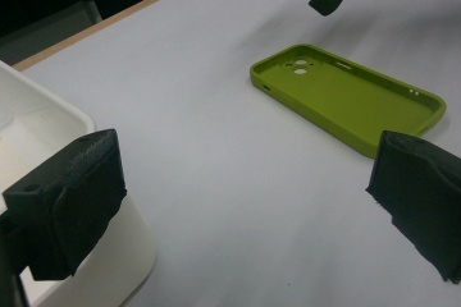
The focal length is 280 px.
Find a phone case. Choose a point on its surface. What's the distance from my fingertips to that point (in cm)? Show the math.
Where the fingertips would meet: at (252, 158), depth ≈ 11.2 cm
Phone case: at (355, 101), depth ≈ 23.8 cm
Forward = object depth - fingertip depth = 23.8 - 11.2 = 12.6 cm
Right of the fingertips ≈ 10.0 cm
Down from the fingertips ≈ -4.7 cm
Distance = √(forward² + right² + down²) = √(12.6² + 10.0² + (-4.7)²) = 16.8 cm
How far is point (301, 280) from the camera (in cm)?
14.5
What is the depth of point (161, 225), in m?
0.180
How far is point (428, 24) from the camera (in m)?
0.314
